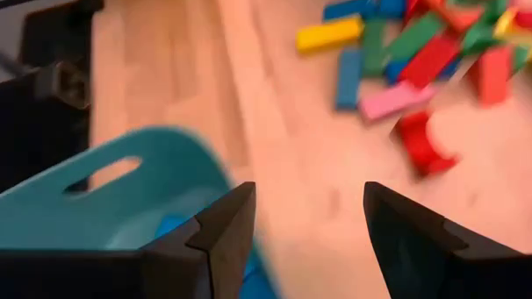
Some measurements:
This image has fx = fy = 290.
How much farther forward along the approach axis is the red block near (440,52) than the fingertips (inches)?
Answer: Around 8 inches forward.
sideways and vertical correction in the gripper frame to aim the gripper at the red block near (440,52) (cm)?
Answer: Move 15 centimetres right and 4 centimetres up.
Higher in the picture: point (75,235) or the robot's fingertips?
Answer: The robot's fingertips are higher in the picture.
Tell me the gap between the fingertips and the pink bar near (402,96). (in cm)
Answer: Approximately 23 centimetres.
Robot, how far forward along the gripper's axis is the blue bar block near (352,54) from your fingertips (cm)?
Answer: 24 centimetres ahead.
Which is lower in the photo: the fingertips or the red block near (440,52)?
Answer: The fingertips are lower in the photo.
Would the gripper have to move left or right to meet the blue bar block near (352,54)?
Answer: Confirmed: right.
